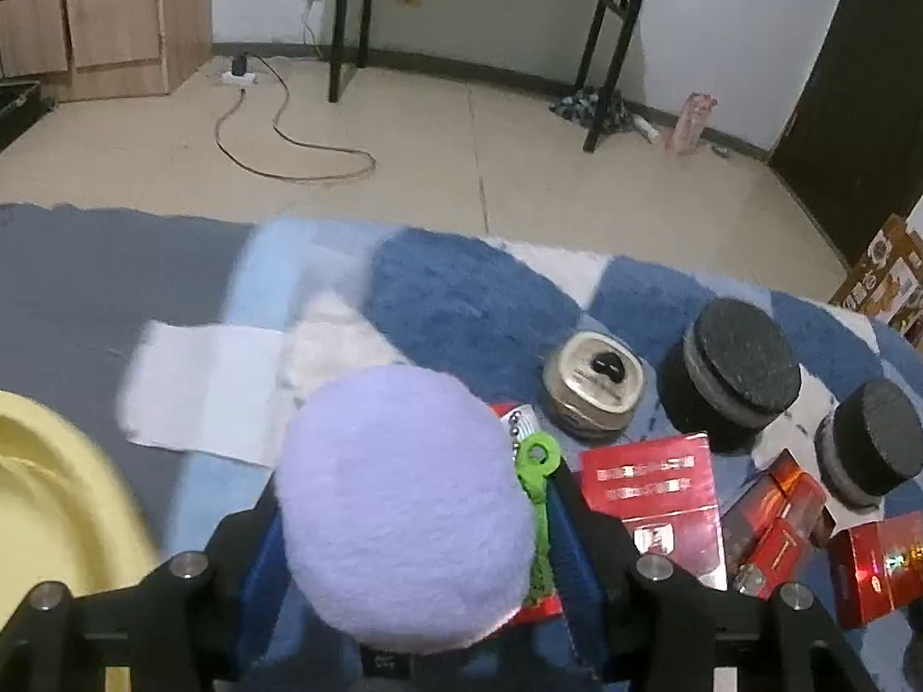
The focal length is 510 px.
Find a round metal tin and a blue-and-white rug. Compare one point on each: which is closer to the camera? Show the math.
Round metal tin: pixel (593, 382), depth ≈ 20.1 cm
Blue-and-white rug: pixel (464, 293), depth ≈ 25.7 cm
Comparison: 20.1 < 25.7
Answer: round metal tin
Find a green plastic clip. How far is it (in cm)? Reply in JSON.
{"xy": [536, 482], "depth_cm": 10.5}
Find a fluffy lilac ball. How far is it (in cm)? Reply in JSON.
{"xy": [399, 507], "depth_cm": 9.0}
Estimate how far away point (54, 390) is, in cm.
19.3
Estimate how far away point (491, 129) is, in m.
1.444
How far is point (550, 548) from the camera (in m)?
0.101
